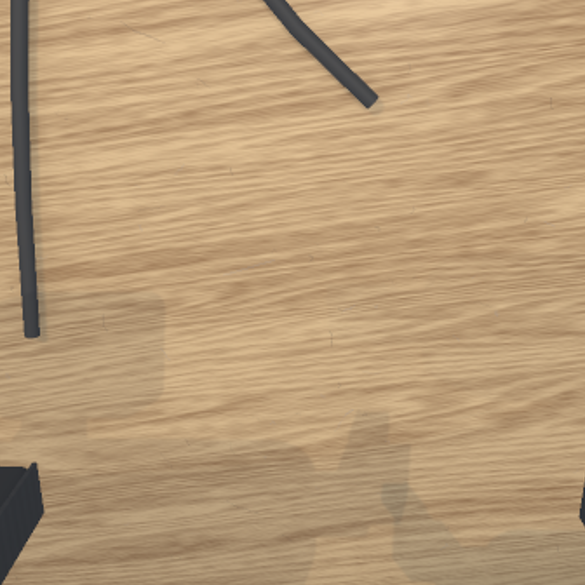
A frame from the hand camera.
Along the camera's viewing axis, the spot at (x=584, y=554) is 32.9 cm out.
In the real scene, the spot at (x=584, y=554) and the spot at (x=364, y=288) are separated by 18.9 cm, point to point.
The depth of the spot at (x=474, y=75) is 24.4 cm.
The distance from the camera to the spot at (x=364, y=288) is 27.8 cm.
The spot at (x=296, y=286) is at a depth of 27.8 cm.
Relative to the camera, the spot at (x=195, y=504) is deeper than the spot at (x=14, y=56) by 8.2 cm.
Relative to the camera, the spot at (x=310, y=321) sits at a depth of 28.4 cm.
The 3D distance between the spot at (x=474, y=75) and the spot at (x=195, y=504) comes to 23.9 cm.
